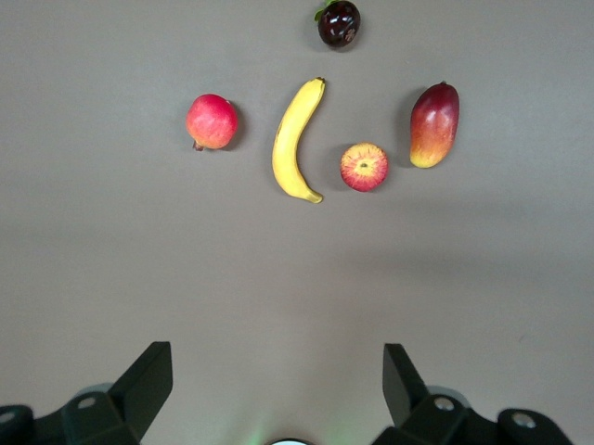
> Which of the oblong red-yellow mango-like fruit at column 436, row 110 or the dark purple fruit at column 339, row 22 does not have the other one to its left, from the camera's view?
The dark purple fruit.
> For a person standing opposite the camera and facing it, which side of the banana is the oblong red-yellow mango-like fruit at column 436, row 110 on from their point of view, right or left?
Left.
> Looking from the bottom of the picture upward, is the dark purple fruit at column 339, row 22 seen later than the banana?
Yes.
